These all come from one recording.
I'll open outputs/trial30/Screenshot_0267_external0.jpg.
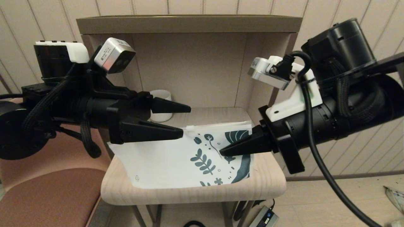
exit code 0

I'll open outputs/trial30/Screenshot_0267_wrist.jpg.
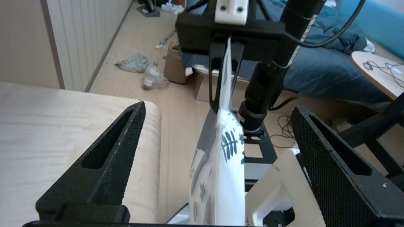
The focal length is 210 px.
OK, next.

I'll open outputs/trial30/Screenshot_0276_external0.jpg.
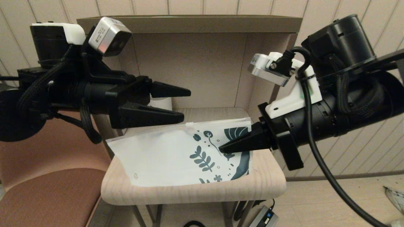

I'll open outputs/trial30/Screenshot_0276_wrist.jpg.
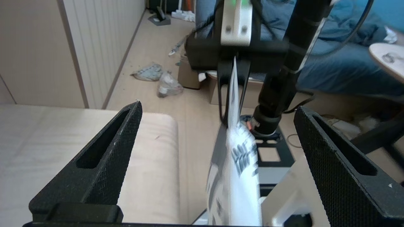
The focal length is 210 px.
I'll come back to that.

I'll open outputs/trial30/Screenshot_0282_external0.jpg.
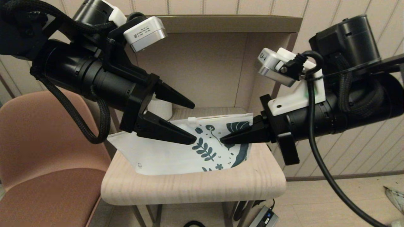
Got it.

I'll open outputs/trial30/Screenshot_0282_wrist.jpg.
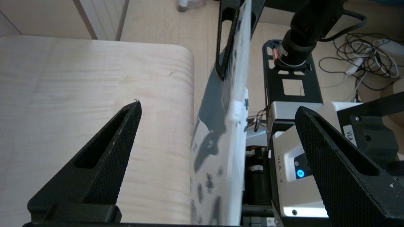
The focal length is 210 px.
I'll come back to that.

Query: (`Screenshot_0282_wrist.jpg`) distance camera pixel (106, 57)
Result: 0.38 meters.
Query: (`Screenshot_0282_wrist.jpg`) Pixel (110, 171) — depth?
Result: 0.09 meters.
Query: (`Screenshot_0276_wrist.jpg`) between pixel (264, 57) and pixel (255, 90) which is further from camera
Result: Pixel (255, 90).
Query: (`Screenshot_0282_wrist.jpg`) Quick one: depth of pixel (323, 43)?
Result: 1.54 meters.
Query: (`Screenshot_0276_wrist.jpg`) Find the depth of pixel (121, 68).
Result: 1.90 meters.
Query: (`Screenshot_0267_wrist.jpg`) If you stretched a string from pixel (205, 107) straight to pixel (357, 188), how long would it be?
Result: 1.63 meters.
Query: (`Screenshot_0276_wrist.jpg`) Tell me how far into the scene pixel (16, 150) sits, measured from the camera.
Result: 0.33 meters.
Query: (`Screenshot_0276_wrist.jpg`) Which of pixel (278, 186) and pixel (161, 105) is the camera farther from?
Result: Pixel (161, 105).
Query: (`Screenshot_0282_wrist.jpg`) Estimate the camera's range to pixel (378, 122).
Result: 0.26 meters.
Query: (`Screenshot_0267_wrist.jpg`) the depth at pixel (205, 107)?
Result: 1.71 meters.
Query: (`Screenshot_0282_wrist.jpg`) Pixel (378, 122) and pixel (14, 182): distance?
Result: 0.50 meters.
